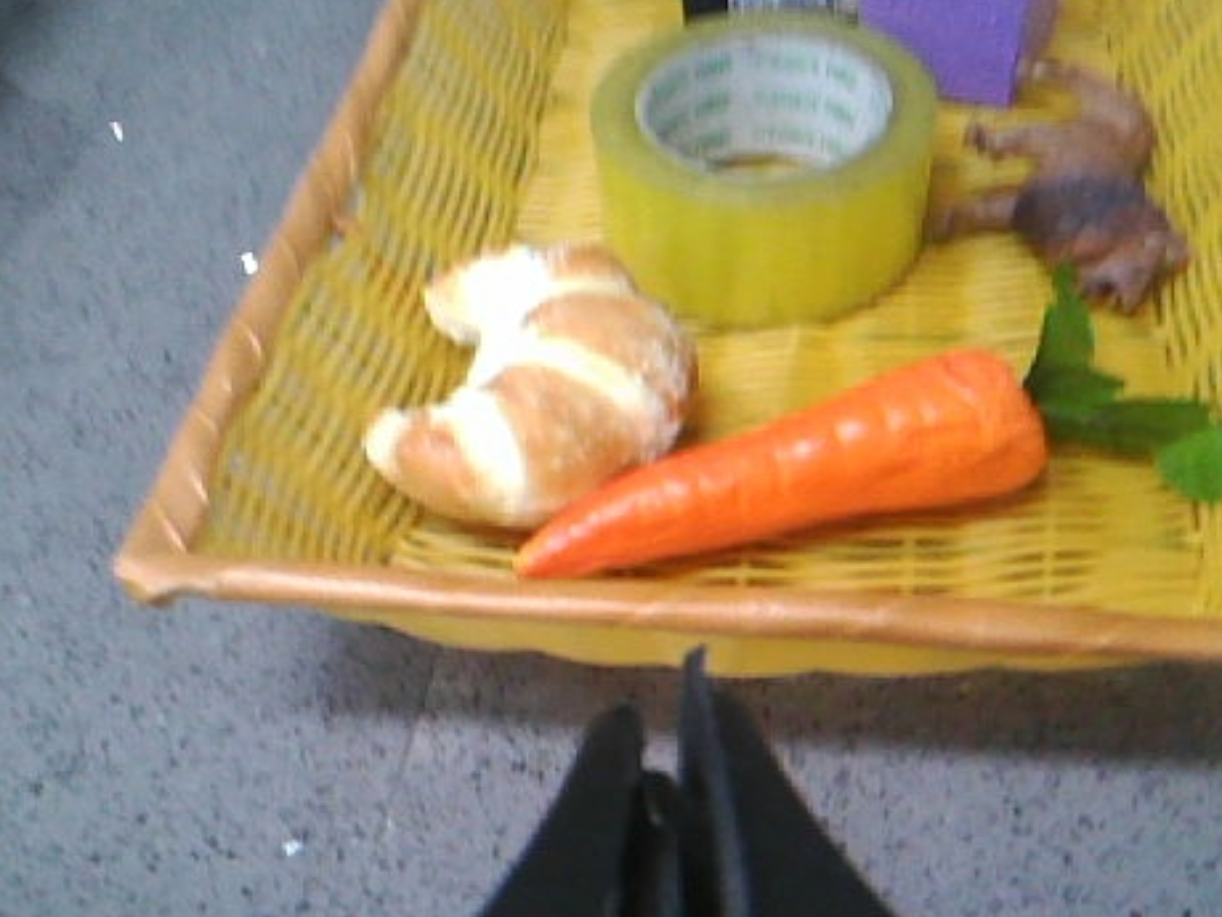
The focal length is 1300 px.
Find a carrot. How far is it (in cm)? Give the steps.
Pixel: (941, 431)
Edges: (556, 516), (1036, 409)
Size in pixels = sqrt((1036 - 556)^2 + (516 - 409)^2) = 492 px
Actual size: about 12.5 cm
Depth = focal length * actual size / size in pixels = 1300 * 12.5 / 492 = 33.0 cm
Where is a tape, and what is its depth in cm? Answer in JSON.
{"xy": [766, 139], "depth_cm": 46.4}
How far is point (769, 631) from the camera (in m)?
0.262
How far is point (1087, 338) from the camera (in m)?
0.378
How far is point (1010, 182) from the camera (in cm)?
45.7
